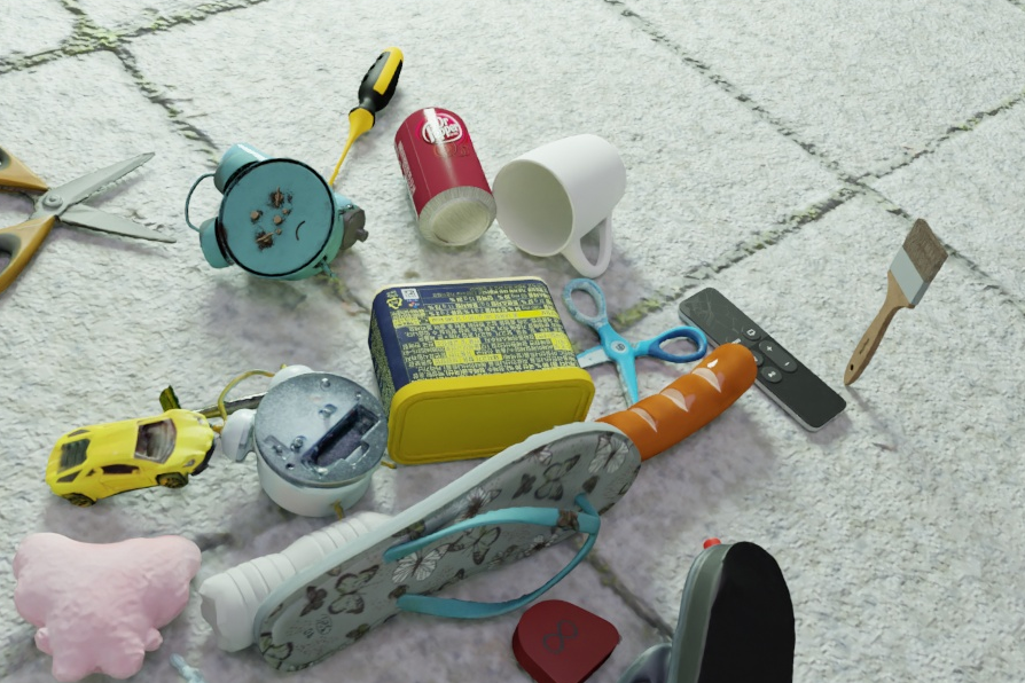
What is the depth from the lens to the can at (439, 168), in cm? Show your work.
Opposite edges: (424, 107), (466, 245)
Physical span across the line of sight ≈ 11.6 cm
Span in pixels = √((466 - 424)² + (245 - 107)²) = 144 px
Focal length ≈ 1050 px
Depth = focal length × physical span / span in pixels = 1050 × 11.6 / 144 = 84.6 cm
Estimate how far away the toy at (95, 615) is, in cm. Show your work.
Opposite edges: (13, 566), (200, 566)
Physical span across the line of sight ≈ 10.3 cm
Span in pixels = 200 - 13 = 187 px
Depth = focal length × physical span / span in pixels = 1050 × 10.3 / 187 = 57.8 cm
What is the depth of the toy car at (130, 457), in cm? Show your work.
Opposite edges: (45, 474), (215, 440)
Physical span across the line of sight ≈ 10.5 cm
Span in pixels = √((215 - 45)² + (474 - 440)²) = 173 px
Depth = focal length × physical span / span in pixels = 1050 × 10.5 / 173 = 63.7 cm
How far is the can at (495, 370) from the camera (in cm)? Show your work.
Opposite edges: (375, 379), (591, 379)
Physical span across the line of sight ≈ 14.8 cm
Span in pixels = 591 - 375 = 216 px
Depth = focal length × physical span / span in pixels = 1050 × 14.8 / 216 = 71.9 cm
